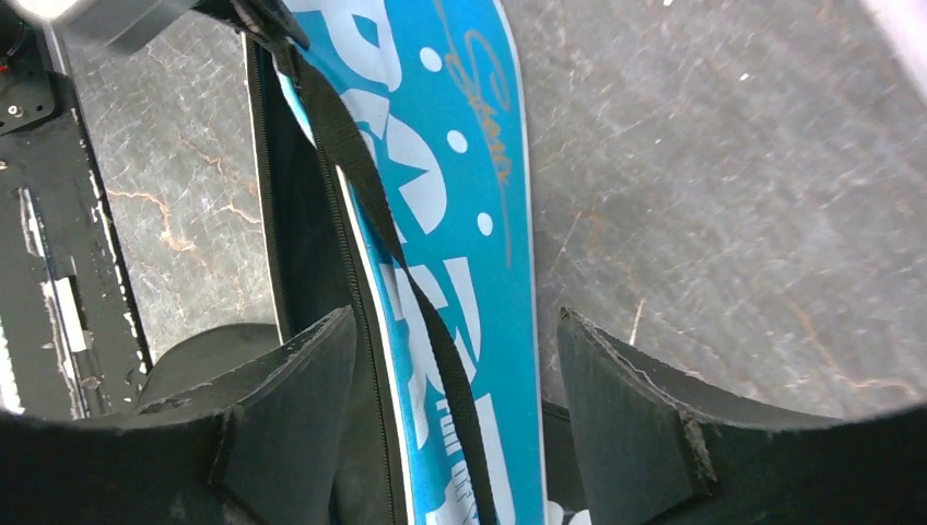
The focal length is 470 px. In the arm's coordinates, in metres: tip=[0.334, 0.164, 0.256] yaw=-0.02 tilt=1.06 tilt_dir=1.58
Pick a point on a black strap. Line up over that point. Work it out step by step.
Black strap: pixel (339, 142)
Where the gripper would land: (474, 336)
Error right in the image ≈ -0.064 m
Error up in the image ≈ 0.093 m
Image right, in the arm's axes = (cos(yaw), sin(yaw)) = (cos(-0.02), sin(-0.02)) = (1.000, -0.020)
Image up, in the arm's axes = (-sin(yaw), cos(yaw)) = (0.020, 1.000)
Move = error right × image right + error up × image up = -0.064 × (1.000, -0.020) + 0.093 × (0.020, 1.000) = (-0.062, 0.094) m
New position = tip + move = (0.334, 0.164) + (-0.062, 0.094) = (0.272, 0.258) m
Distance to move = √((-0.062)² + 0.094²) = 0.113 m
Lined up before moving (within 0.02 m)? 0.113 ≥ 0.02, so no
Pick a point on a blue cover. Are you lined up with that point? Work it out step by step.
Blue cover: pixel (417, 60)
Where the gripper would land: (474, 336)
Error right in the image ≈ -0.036 m
Error up in the image ≈ 0.182 m
Image right, in the arm's axes = (cos(yaw), sin(yaw)) = (cos(-0.02), sin(-0.02)) = (1.000, -0.020)
Image up, in the arm's axes = (-sin(yaw), cos(yaw)) = (0.020, 1.000)
Move = error right × image right + error up × image up = -0.036 × (1.000, -0.020) + 0.182 × (0.020, 1.000) = (-0.032, 0.183) m
New position = tip + move = (0.334, 0.164) + (-0.032, 0.183) = (0.302, 0.347) m
Distance to move = √((-0.032)² + 0.183²) = 0.186 m
Lined up (within 0.02 m)? 0.186 ≥ 0.02, so no
